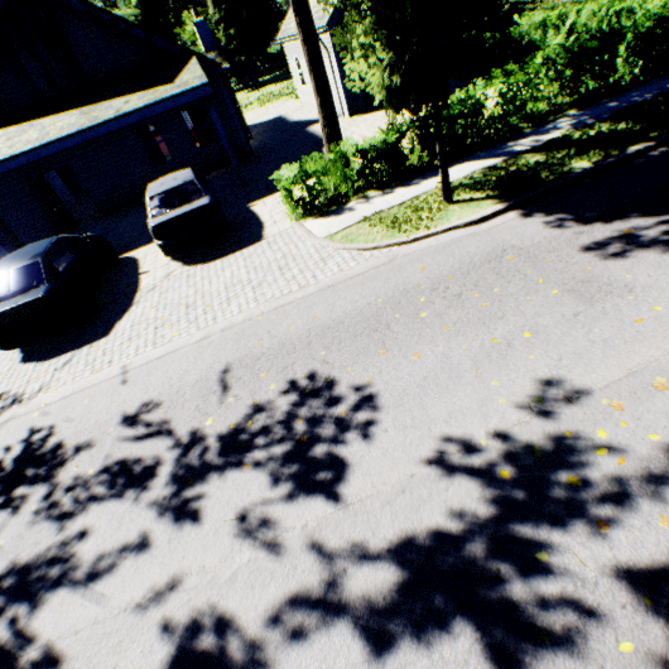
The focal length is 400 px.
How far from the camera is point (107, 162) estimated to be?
1730cm

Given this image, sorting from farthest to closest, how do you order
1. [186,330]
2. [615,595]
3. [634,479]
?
[186,330]
[634,479]
[615,595]

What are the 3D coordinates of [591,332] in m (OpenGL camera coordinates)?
(3.20, 0.01, -4.96)

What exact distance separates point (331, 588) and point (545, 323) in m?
4.13

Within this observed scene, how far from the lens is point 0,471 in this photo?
624 cm

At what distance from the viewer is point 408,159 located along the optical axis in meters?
11.4

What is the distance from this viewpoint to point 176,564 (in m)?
4.15

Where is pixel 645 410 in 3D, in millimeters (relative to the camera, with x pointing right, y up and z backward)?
(3129, -774, -3953)

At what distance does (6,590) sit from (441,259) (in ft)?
24.9

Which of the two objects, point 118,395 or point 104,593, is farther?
point 118,395

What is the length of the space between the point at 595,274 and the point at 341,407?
13.5 ft

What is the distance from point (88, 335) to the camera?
903 centimetres

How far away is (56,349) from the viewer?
8963 mm

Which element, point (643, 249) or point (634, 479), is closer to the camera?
point (634, 479)

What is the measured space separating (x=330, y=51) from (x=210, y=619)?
67.5 feet

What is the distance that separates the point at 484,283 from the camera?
20.9 ft

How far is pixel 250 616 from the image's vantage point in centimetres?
354

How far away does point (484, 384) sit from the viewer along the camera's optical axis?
480 cm

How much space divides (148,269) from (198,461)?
25.6 ft

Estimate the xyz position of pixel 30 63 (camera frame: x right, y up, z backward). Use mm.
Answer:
(-10817, 9615, -15195)

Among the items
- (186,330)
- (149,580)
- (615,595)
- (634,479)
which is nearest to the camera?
(615,595)

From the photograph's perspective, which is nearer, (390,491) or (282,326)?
(390,491)

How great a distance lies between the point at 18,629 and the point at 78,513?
1.27 m
